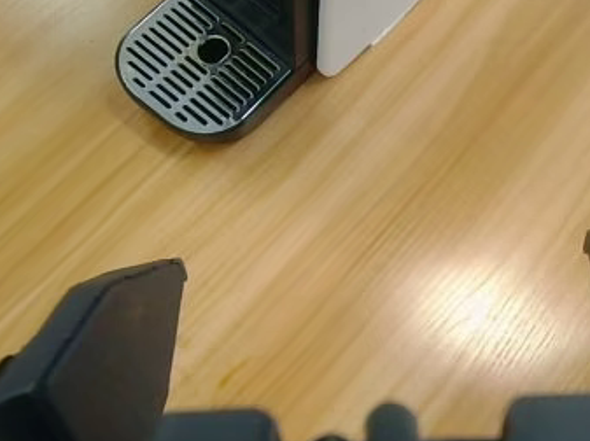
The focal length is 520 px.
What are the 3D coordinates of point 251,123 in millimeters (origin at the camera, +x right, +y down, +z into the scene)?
(-25, -56, 326)

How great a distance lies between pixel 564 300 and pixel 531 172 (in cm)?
8.8

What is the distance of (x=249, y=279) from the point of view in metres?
0.31

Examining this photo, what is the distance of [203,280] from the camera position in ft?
1.01

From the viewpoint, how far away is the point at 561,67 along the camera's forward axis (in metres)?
0.36

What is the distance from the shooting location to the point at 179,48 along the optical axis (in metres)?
0.33

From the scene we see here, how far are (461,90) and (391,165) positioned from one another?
76mm

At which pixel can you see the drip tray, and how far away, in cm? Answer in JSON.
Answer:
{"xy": [202, 65], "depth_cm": 32.6}

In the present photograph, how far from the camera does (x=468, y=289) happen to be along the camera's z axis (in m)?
0.31

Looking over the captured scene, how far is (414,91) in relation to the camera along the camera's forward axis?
0.35 m

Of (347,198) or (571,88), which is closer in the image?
(347,198)

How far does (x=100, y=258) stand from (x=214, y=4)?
16.2 cm

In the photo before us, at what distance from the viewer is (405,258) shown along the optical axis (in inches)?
12.39

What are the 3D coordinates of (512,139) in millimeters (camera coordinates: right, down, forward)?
(146, -56, 344)

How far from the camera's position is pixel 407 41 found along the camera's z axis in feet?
1.20

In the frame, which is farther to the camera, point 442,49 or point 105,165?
point 442,49

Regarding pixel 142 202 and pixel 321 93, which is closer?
pixel 142 202

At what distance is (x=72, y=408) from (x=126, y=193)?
0.26 m
